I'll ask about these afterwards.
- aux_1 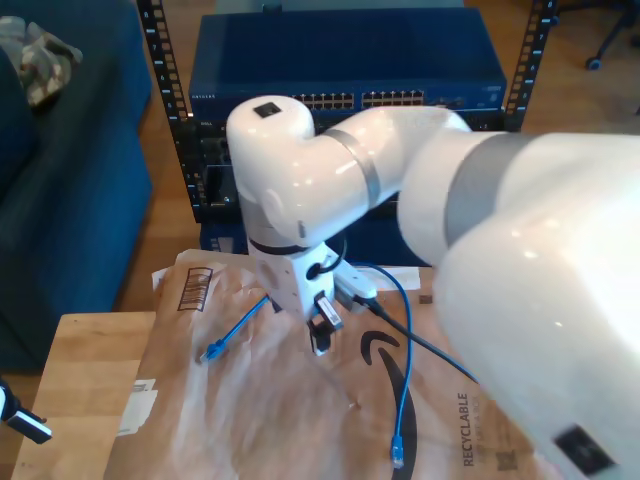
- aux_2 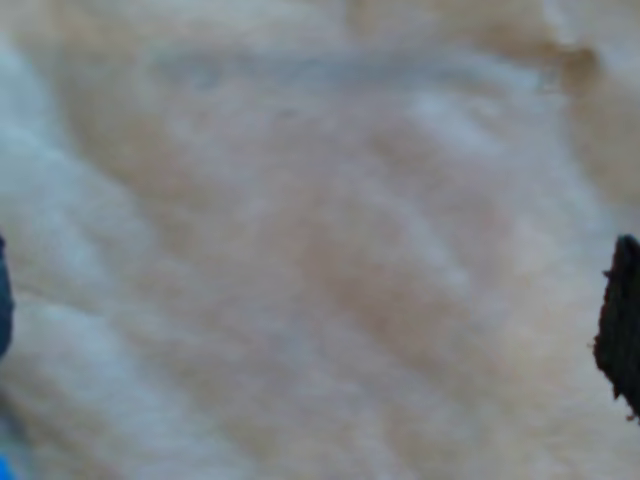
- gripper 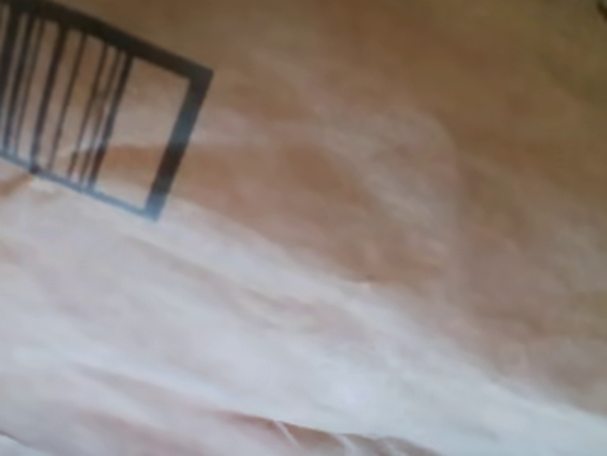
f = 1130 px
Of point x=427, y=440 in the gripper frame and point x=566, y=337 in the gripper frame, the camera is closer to point x=566, y=337 in the gripper frame.
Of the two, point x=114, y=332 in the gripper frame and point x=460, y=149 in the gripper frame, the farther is point x=114, y=332 in the gripper frame.
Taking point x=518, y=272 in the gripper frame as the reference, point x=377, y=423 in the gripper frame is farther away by 6.9 cm.
